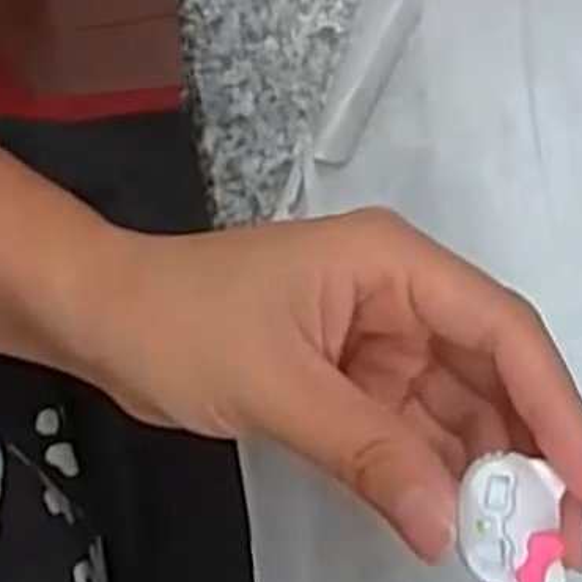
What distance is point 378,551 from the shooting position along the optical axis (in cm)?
29.8

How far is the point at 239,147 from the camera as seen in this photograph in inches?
12.39

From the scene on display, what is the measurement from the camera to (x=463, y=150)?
0.307 m

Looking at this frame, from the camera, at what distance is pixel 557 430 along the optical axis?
7.98 inches

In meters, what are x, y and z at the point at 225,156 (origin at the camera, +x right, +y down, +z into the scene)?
(-0.020, -0.041, 0.315)

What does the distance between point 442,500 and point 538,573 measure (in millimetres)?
23

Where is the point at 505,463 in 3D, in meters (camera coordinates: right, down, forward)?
(0.043, 0.034, 0.208)

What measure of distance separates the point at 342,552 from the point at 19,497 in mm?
89

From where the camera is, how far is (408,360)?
0.244 metres

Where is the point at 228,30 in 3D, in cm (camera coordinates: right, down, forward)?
(-1.9, -8.1, 31.8)

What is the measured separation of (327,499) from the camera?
0.986 feet

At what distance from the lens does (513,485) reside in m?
0.204

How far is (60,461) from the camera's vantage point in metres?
0.340

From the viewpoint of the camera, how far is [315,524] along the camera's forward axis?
0.989 feet
